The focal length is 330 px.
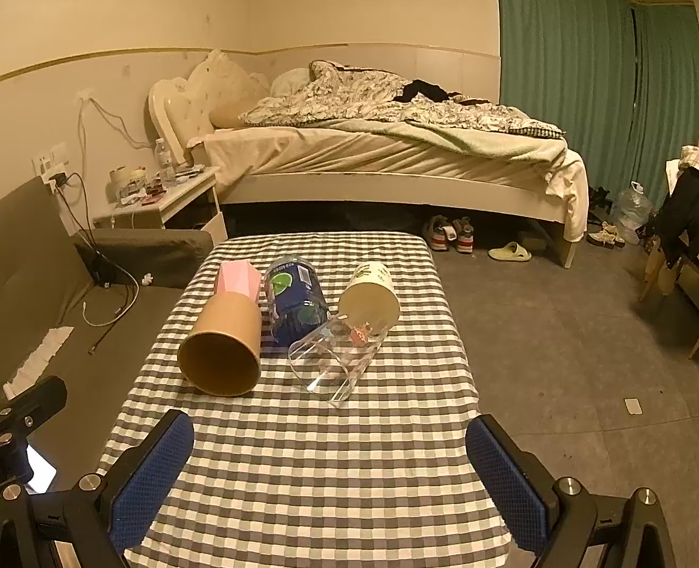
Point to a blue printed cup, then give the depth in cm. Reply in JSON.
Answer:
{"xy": [295, 298], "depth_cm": 35.4}

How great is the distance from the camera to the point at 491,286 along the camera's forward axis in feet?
4.427

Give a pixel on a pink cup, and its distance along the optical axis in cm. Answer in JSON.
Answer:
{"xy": [239, 279], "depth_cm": 40.1}

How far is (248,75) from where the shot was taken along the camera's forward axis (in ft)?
6.881

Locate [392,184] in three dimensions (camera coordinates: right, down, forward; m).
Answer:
(0.194, -0.446, 1.404)

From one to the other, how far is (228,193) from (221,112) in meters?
0.561

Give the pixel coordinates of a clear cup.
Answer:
(337,354)

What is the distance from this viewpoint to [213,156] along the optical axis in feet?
4.674

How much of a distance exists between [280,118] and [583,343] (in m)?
1.663

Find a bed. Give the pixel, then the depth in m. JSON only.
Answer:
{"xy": [385, 139], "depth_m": 1.319}

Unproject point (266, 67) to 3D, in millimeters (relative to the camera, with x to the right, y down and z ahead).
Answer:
(-695, -1959, 2388)

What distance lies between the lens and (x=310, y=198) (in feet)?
4.853

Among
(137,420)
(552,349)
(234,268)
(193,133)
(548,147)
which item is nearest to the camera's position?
(137,420)

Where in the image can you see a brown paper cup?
(226, 346)

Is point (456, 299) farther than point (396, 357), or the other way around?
point (456, 299)

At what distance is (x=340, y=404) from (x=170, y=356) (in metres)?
0.224

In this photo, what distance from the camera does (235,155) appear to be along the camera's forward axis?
55.86 inches

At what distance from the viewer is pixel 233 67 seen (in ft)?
6.167

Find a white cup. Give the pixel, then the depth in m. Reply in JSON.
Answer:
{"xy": [369, 295], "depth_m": 0.368}

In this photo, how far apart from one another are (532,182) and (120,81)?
1.924 metres

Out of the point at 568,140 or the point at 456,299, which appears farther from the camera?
the point at 568,140

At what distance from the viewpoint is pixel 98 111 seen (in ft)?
3.015

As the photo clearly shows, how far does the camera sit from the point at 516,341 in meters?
1.072
